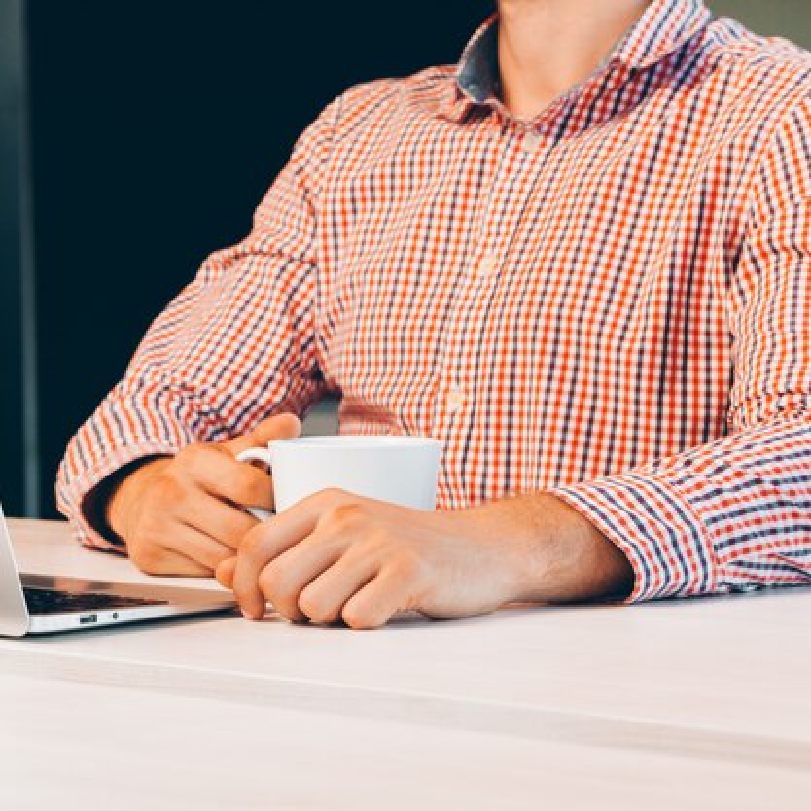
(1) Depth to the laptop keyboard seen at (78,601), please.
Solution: The depth is 161.1 centimeters.
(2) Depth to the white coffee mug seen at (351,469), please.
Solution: The depth is 166.3 centimeters.
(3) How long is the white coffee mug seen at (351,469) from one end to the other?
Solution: Approximately 11.9 centimeters.
